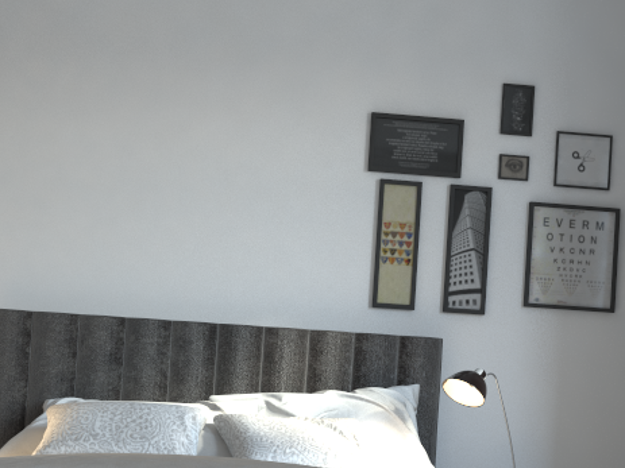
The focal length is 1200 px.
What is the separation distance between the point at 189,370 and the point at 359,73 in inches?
52.7

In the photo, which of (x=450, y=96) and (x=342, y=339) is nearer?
(x=342, y=339)

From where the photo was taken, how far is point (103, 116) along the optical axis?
4.71 meters

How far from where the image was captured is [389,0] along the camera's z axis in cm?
480

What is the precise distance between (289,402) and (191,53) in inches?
56.1

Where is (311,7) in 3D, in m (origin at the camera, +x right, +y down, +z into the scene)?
(0.00, -0.88, 4.78)

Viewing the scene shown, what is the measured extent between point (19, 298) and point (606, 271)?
2.27m

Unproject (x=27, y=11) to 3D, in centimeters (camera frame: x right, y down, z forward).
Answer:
(-108, -84, 475)

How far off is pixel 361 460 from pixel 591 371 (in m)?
1.27

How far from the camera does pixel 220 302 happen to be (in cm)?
463

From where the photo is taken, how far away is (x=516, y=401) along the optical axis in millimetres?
4616

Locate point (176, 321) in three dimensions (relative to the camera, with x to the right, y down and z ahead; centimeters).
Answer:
(-50, 33, 445)

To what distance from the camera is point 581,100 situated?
15.7ft

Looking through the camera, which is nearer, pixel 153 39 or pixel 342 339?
pixel 342 339

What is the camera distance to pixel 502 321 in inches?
183

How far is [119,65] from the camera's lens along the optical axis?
4732 millimetres

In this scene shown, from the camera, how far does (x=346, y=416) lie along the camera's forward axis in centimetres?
420

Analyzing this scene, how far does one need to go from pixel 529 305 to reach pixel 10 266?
2.00 m

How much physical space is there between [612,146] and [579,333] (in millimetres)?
761

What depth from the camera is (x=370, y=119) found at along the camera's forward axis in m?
4.74

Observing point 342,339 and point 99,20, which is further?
point 99,20
